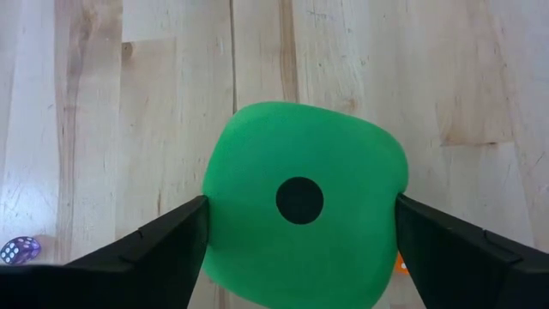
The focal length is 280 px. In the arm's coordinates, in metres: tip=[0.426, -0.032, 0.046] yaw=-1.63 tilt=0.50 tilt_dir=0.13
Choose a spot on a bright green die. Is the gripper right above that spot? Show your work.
Bright green die: at (305, 179)
Where the gripper would land: (302, 205)
Error right in the picture ≈ 0.001 m
Error up in the picture ≈ 0.009 m
Picture right, in the arm's axes = (cos(yaw), sin(yaw)) = (cos(-1.63), sin(-1.63)) = (-0.059, -0.998)
Picture up, in the arm's axes = (-sin(yaw), cos(yaw)) = (0.998, -0.059)
Move = error right × picture right + error up × picture up = 0.001 × (-0.059, -0.998) + 0.009 × (0.998, -0.059) = (0.009, -0.002) m
New position = tip + move = (0.426, -0.032) + (0.009, -0.002) = (0.435, -0.034) m
Length of the move = √(0.009² + (-0.002)²) = 0.009 m
Lined up (within 0.02 m)? 0.009 < 0.02, so yes
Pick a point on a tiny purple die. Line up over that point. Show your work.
Tiny purple die: at (20, 250)
Where the gripper would land: (302, 205)
Error right in the picture ≈ -0.183 m
Error up in the picture ≈ -0.032 m
Picture right, in the arm's axes = (cos(yaw), sin(yaw)) = (cos(-1.63), sin(-1.63)) = (-0.059, -0.998)
Picture up, in the arm's axes = (-sin(yaw), cos(yaw)) = (0.998, -0.059)
Move = error right × picture right + error up × picture up = -0.183 × (-0.059, -0.998) + (-0.032) × (0.998, -0.059) = (-0.021, 0.185) m
New position = tip + move = (0.426, -0.032) + (-0.021, 0.185) = (0.405, 0.153) m
Length of the move = √((-0.021)² + 0.185²) = 0.186 m
Lined up before moving (within 0.02 m)? 0.186 ≥ 0.02, so no
